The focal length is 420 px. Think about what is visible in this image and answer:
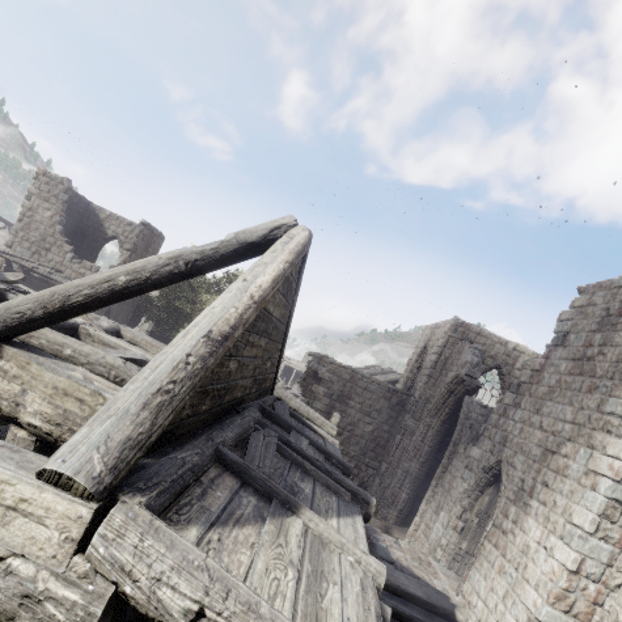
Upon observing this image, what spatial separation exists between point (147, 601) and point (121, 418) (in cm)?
111

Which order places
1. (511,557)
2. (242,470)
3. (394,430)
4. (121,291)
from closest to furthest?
(242,470) → (121,291) → (511,557) → (394,430)

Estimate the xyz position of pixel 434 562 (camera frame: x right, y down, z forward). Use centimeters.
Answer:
(390, 810, 1306)

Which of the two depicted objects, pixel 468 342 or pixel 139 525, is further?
pixel 468 342

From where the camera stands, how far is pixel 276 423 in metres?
8.40

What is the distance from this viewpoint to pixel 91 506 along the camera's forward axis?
7.39 ft

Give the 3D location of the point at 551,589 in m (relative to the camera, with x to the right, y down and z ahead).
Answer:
(4.96, 5.81, 8.59)

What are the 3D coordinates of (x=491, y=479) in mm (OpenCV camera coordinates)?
(5578, 5327, 13128)

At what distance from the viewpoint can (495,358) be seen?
22.0 m

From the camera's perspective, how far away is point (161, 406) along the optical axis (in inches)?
116

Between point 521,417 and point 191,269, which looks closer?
point 191,269

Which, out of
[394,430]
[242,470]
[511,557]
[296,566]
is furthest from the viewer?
[394,430]

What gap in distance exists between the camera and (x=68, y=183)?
23289 millimetres

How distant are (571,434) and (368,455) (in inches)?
535

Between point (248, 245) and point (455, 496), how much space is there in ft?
40.0

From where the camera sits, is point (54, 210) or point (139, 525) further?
point (54, 210)

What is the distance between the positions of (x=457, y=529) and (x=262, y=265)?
1225cm

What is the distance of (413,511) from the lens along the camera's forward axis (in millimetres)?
21127

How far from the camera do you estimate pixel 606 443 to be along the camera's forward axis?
9.24 m

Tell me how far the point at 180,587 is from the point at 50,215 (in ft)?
85.4

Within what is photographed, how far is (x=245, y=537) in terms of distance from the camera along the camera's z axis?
3301 mm

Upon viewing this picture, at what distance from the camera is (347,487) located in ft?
21.5

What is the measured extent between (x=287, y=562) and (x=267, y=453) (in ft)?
7.11
